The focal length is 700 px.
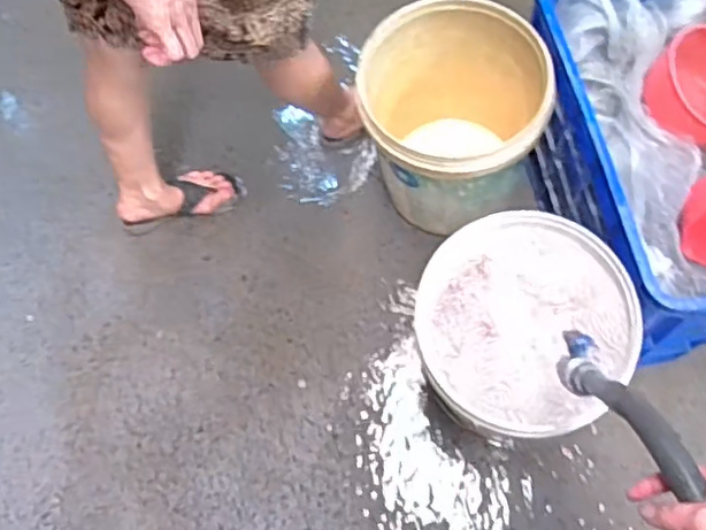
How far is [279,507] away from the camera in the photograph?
4.103 ft

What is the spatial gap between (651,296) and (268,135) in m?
0.914

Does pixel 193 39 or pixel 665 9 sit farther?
pixel 665 9

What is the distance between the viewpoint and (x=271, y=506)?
1.255 meters

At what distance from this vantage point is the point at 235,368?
1347mm

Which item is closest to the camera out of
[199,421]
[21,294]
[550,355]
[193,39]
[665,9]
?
[193,39]

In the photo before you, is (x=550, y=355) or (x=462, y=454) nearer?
(x=550, y=355)

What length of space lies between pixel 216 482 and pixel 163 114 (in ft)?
2.530

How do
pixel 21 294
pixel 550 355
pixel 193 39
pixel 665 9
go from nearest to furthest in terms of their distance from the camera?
pixel 193 39 < pixel 550 355 < pixel 665 9 < pixel 21 294

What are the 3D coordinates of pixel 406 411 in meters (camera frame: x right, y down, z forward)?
(0.100, 0.266, 1.291)

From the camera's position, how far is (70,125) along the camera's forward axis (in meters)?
1.618

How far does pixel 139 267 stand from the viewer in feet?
4.727

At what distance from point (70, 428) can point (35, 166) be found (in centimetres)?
61.0

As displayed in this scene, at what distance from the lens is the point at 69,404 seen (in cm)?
136.5

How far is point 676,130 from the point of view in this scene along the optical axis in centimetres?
108.4

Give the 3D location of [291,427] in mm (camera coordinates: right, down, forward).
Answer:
(-108, 292, 1296)

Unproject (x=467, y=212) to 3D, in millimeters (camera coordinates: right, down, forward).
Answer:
(206, -95, 1238)

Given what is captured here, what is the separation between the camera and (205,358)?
4.478 feet

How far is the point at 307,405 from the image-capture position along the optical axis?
1304 mm

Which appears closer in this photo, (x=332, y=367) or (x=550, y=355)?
(x=550, y=355)

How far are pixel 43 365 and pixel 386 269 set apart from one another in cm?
67.9

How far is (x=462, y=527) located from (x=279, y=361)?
43.9cm

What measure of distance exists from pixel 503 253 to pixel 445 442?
0.410 m
